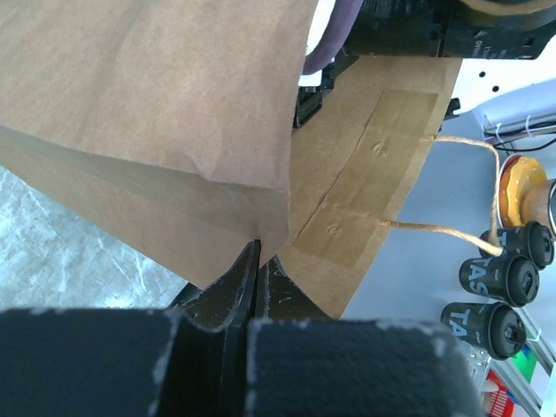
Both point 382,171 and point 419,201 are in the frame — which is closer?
point 382,171

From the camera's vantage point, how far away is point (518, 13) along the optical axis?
14.0cm

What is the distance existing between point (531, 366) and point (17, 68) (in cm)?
101.9

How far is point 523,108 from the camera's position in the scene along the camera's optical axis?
0.681 m

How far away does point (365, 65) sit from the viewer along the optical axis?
258 millimetres

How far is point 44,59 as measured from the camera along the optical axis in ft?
0.515

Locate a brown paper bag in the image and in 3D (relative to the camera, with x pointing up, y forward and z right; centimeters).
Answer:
[153, 111], at (3.7, 13.1, -4.7)

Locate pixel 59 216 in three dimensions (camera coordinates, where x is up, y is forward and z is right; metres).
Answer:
(-0.008, 0.330, -0.211)

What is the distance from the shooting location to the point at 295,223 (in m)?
0.233

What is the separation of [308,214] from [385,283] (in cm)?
37.1

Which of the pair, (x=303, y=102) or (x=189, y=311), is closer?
(x=189, y=311)

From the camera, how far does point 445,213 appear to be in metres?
0.645

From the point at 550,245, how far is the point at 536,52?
586 millimetres

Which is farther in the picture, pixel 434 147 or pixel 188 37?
pixel 434 147

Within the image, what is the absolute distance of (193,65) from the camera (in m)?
0.128

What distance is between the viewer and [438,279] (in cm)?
62.5

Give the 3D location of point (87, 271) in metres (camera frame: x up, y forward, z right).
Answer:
(-0.062, 0.339, -0.189)

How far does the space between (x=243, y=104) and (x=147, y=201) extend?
76mm
